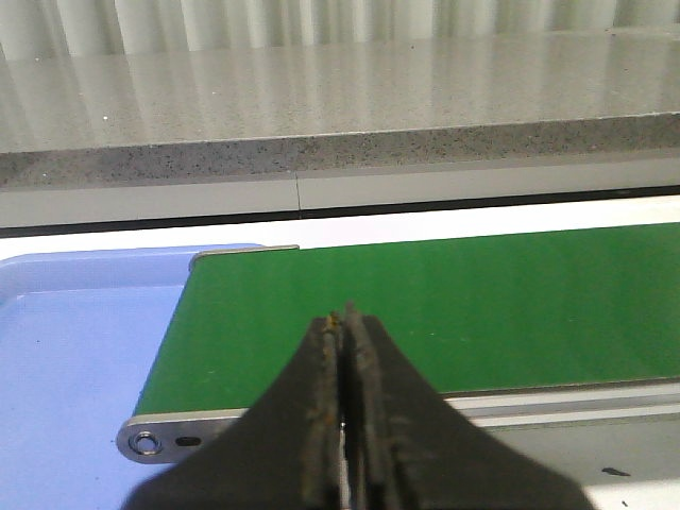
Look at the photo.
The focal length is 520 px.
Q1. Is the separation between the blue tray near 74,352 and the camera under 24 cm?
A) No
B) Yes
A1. A

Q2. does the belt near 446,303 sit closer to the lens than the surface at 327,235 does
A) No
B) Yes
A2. B

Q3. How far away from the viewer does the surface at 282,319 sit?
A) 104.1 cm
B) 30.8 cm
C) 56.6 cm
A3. B

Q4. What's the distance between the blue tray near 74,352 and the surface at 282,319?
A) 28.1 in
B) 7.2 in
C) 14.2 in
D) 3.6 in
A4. B

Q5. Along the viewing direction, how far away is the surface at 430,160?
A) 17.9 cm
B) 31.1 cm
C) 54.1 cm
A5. C

